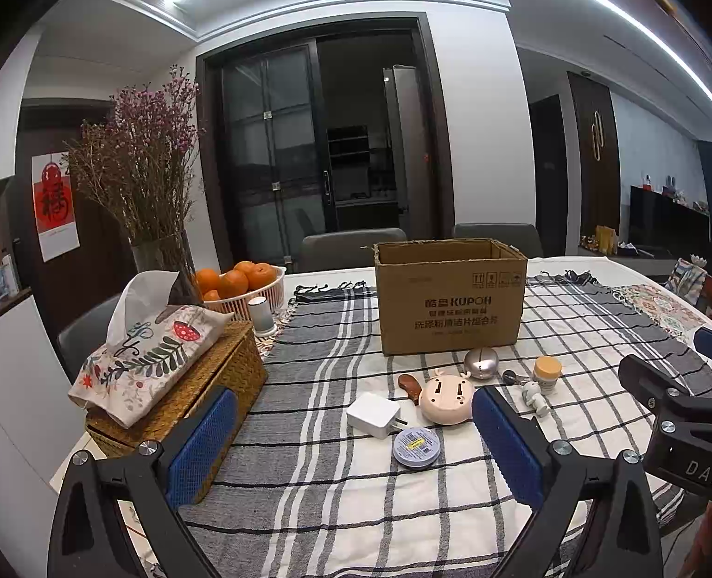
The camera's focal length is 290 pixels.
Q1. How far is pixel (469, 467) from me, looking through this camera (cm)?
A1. 23.2 cm

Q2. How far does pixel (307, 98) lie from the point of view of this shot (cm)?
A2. 150.0 cm

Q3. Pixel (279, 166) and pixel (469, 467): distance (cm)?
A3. 184.2 cm

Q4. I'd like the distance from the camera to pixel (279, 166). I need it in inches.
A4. 65.8 in

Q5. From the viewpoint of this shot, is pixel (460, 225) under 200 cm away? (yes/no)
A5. yes

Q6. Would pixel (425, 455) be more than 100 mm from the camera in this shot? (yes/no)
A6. yes

